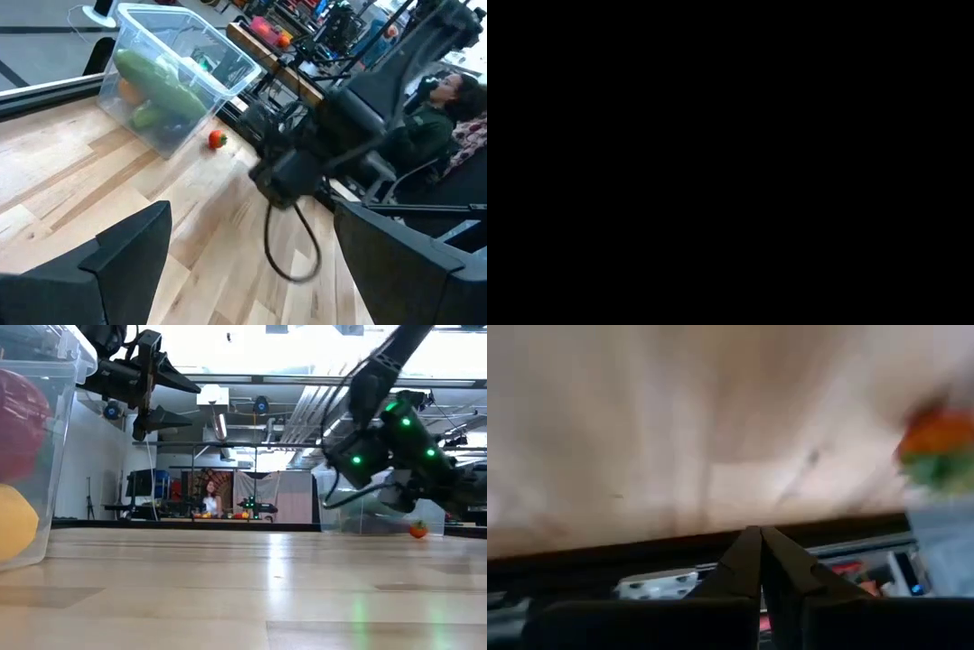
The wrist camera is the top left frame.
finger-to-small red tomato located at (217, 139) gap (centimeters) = 45.0
